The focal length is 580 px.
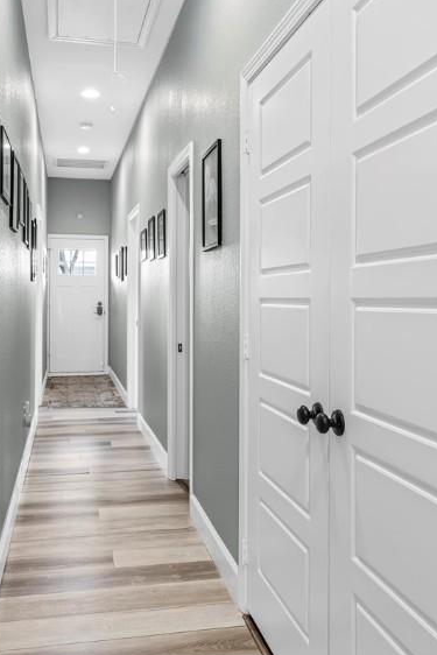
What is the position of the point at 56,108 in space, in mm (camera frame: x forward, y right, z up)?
(5162, -1502, 2027)

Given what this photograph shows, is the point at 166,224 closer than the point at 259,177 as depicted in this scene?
No

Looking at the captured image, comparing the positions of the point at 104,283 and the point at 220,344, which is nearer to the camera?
the point at 220,344

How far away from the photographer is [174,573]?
8.39ft

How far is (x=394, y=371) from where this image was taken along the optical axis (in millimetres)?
1240

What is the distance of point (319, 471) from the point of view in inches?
62.6

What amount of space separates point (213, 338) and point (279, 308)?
0.85 m

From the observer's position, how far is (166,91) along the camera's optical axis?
3.86 metres

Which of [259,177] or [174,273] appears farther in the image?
[174,273]

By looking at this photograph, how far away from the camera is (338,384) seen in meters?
1.48

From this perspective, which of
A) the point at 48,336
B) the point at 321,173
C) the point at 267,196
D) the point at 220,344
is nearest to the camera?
the point at 321,173

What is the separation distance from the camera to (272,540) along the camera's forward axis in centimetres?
196

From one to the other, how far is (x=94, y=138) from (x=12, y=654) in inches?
210

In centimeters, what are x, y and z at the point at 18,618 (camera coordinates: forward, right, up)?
(218, -75, -109)

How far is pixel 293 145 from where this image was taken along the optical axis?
5.66 feet

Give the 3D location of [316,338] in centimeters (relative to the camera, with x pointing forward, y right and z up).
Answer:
(160, 27, -3)

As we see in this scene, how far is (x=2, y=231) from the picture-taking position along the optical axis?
8.09 ft

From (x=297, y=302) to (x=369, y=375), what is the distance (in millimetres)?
442

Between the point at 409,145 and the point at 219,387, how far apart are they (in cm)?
161

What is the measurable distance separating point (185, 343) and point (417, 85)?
9.22 feet

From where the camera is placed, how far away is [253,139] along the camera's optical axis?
2085mm

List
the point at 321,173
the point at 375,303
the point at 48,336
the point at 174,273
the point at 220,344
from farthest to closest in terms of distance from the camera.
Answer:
the point at 48,336 > the point at 174,273 > the point at 220,344 > the point at 321,173 > the point at 375,303

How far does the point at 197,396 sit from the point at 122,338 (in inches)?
157
